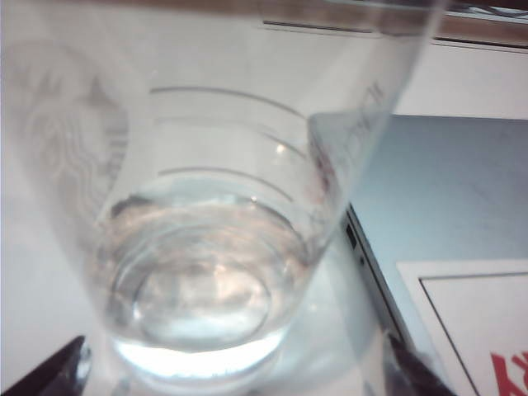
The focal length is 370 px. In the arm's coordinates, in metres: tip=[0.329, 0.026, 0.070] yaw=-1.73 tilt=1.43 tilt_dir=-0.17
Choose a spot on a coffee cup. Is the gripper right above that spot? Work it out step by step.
Coffee cup: pixel (215, 232)
Spot straight below the gripper: below the image
Gap right in the image ≈ -0.015 m
Gap up in the image ≈ 0.080 m
Image right, in the arm's axes = (cos(yaw), sin(yaw)) = (cos(-1.73), sin(-1.73)) = (-0.159, -0.987)
Image up, in the arm's axes = (-sin(yaw), cos(yaw)) = (0.987, -0.159)
Move = gap right * image right + gap up * image up = -0.015 * (-0.159, -0.987) + 0.080 * (0.987, -0.159) = (0.081, 0.002) m
New position = tip + move = (0.329, 0.026) + (0.081, 0.002) = (0.410, 0.028) m
Length of the move = sqrt(0.081^2 + 0.002^2) = 0.081 m
Lined up (within 0.02 m)? 0.081 >= 0.02, so no
